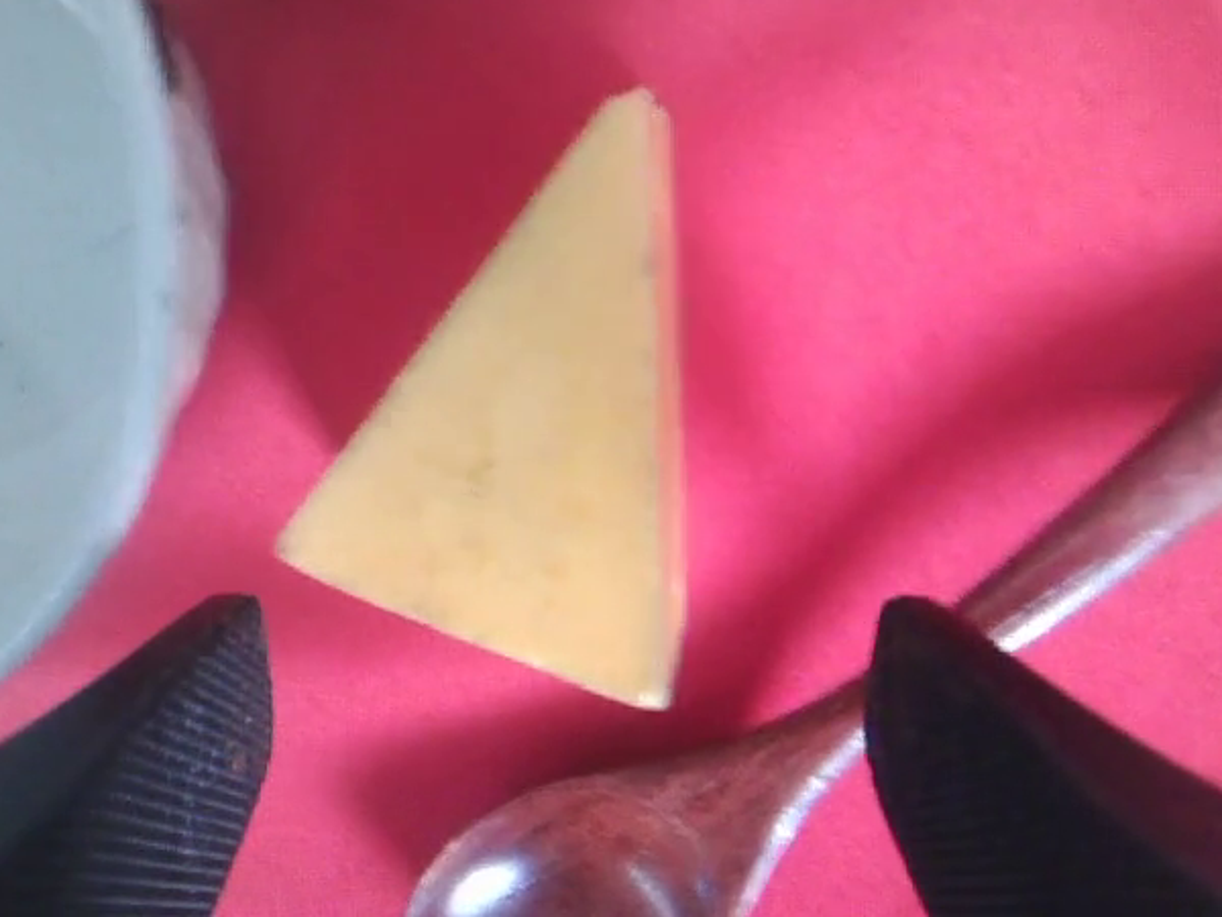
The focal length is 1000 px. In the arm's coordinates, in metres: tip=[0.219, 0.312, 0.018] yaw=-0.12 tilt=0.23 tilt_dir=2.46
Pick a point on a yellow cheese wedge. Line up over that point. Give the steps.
Yellow cheese wedge: at (500, 504)
Spot straight below the gripper: (579, 670)
Error right in the picture ≈ -0.010 m
Error up in the picture ≈ 0.021 m
Picture right, in the arm's axes = (cos(yaw), sin(yaw)) = (cos(-0.12), sin(-0.12)) = (0.993, -0.120)
Picture up, in the arm's axes = (-sin(yaw), cos(yaw)) = (0.120, 0.993)
Move = error right * picture right + error up * picture up = -0.010 * (0.993, -0.120) + 0.021 * (0.120, 0.993) = (-0.007, 0.022) m
Goal = tip + move = (0.219, 0.312) + (-0.007, 0.022) = (0.212, 0.334) m
Length of the move = sqrt((-0.007)^2 + 0.022^2) = 0.023 m
Already lined up (within 0.02 m)? 0.023 >= 0.02, so no
